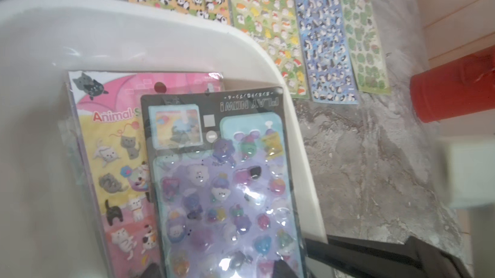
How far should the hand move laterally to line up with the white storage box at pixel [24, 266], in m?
left: 0.112
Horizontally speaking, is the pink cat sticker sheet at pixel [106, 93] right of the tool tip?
nope
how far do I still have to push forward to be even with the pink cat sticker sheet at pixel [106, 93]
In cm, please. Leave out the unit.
4.7
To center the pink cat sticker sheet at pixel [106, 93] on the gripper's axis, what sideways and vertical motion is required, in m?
left: 0.059 and up: 0.066
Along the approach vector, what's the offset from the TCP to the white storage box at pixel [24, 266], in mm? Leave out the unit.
15
